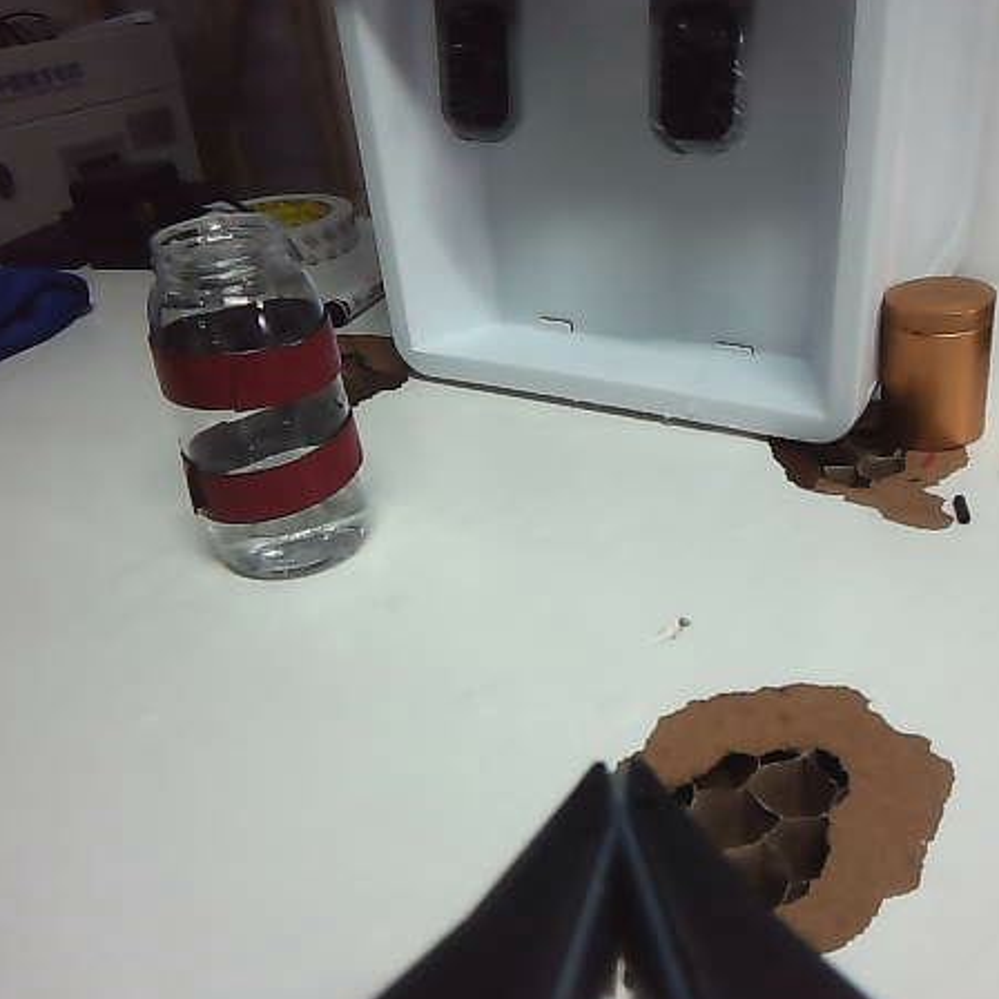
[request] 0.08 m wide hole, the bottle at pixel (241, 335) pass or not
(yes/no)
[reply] Yes
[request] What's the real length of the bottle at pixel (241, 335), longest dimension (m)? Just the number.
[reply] 0.14
